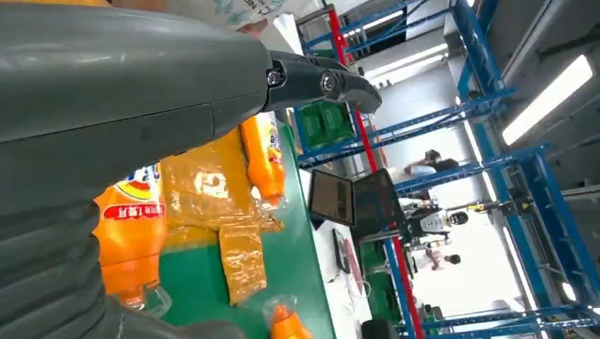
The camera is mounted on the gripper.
[request] I'd like the distance from the camera to point (175, 312). Measure in cm. Roughly is fine. Format: JSON
[reply] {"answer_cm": 36}
